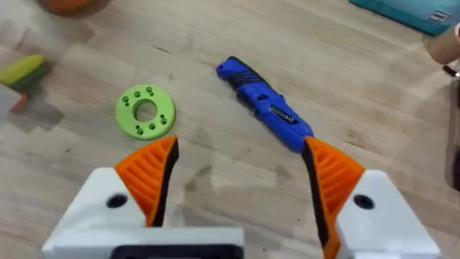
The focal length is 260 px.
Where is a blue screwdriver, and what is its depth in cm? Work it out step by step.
Pixel: (264, 105)
Endpoints: (255, 113), (276, 92)
Size in the image = sqrt((276 - 255)**2 + (113 - 92)**2) = 30 px
Physical size ~ 4.8 cm
Distance from the camera = focal length * physical size / size in the image = 260 * 4.8 / 30 = 41.6 cm
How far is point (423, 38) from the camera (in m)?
0.523
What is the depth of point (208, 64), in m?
0.459
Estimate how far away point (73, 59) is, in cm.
43.3
